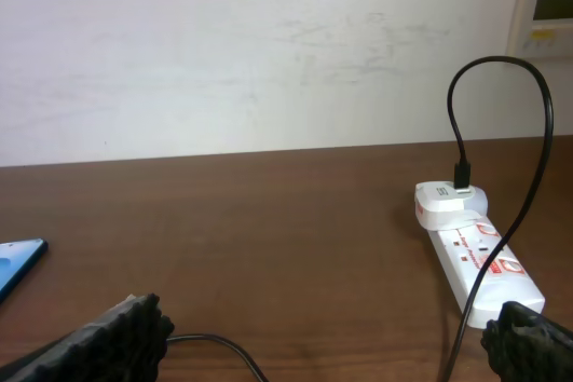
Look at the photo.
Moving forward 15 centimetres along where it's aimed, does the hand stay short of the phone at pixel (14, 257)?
Yes
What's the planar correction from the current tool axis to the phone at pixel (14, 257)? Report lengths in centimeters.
Left by 34.7 centimetres, down by 15.5 centimetres
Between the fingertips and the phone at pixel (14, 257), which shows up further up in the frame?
The phone at pixel (14, 257)
